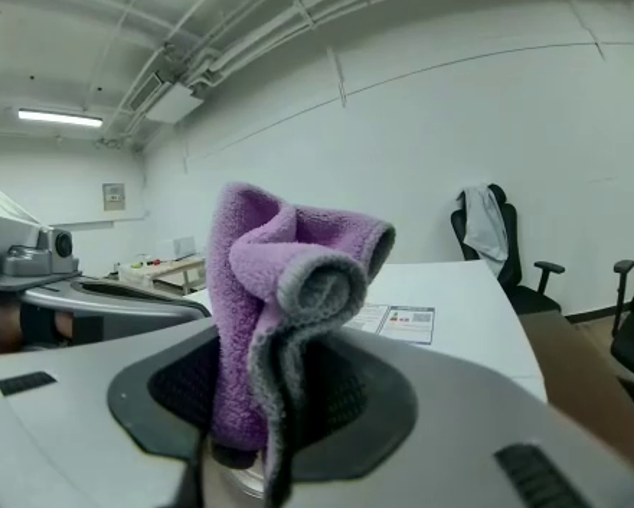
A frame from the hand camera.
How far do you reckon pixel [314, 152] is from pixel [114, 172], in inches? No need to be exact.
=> About 168in apart.
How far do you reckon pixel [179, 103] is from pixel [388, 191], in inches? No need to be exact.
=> About 112in apart.
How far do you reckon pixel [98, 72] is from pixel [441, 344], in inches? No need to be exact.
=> About 158in apart.
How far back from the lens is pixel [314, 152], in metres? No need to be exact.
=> That's 1.94m.
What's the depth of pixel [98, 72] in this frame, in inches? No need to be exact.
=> Approximately 53in.
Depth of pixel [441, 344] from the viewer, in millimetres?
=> 164mm, roughly.
